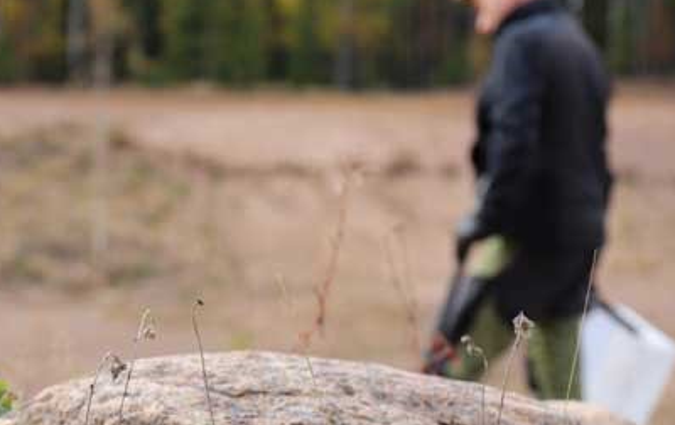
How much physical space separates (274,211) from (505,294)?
62.0ft

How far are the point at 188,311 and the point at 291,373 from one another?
14.8m

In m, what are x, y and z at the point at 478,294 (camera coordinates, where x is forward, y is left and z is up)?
(6.23, -0.56, -0.33)

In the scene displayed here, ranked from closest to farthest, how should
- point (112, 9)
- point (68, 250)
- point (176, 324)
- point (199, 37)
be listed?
point (176, 324) < point (68, 250) < point (112, 9) < point (199, 37)

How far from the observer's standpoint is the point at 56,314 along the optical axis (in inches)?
733

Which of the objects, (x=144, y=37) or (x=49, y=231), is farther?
(x=144, y=37)

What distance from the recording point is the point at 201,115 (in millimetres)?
29964

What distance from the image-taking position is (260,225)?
80.3 ft

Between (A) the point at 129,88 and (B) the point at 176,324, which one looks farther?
(A) the point at 129,88

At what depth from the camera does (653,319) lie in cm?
2116

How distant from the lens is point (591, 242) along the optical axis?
6.16 metres

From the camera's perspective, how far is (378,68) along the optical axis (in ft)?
145

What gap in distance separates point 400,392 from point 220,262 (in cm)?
1863

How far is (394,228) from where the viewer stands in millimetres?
4871

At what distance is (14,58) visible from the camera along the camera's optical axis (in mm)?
38385

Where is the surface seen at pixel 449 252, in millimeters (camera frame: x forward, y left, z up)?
(24197, -1729, -619)

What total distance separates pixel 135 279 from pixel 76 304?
1.85 meters

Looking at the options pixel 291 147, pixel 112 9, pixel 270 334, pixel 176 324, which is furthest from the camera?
pixel 112 9

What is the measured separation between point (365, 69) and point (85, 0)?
26.1ft

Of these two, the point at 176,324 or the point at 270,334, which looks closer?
the point at 270,334

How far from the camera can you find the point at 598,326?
6.07 metres

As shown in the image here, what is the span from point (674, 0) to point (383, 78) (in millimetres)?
8125

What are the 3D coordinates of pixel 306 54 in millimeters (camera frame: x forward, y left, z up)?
(40747, 828, 4097)
